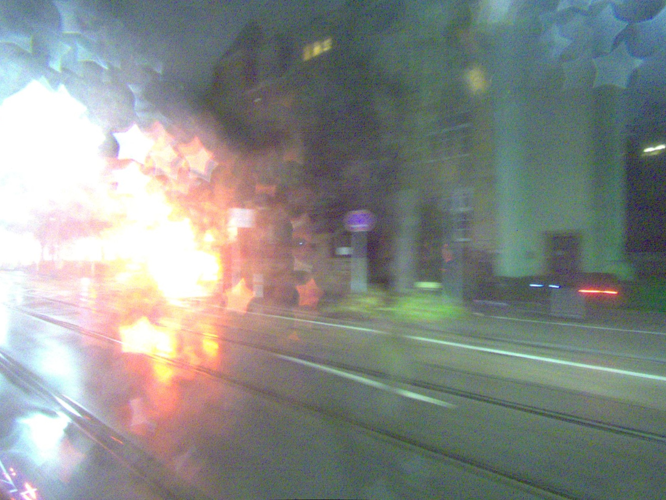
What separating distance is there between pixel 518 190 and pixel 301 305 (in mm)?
13815

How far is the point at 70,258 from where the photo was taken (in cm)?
7748

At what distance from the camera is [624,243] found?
90.6ft

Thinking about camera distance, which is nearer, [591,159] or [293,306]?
[293,306]

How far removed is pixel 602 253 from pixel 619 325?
17.0 metres

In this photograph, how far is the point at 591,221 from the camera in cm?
2179

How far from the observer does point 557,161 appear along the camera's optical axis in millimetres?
22863

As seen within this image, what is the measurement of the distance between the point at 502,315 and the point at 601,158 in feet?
58.9

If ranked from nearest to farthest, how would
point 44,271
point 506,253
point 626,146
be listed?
point 506,253 → point 626,146 → point 44,271

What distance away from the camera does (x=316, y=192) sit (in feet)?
59.8

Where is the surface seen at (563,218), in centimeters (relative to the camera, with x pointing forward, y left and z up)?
(2260, -1239, 161)

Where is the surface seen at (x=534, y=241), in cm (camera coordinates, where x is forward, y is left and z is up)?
(2354, -1128, 43)

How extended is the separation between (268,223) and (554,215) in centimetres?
1660

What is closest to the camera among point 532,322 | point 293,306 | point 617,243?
point 532,322

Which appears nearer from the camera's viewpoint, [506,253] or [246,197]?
[506,253]

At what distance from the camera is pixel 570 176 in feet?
73.6

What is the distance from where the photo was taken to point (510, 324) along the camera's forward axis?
9.76m

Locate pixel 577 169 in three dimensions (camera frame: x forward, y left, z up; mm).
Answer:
(22213, -12883, 4110)

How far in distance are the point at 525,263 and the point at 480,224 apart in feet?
15.8

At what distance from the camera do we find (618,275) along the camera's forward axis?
23.4 m

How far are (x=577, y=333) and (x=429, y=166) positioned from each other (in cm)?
1385

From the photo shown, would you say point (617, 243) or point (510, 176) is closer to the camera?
point (510, 176)

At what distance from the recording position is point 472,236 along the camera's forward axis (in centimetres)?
1983
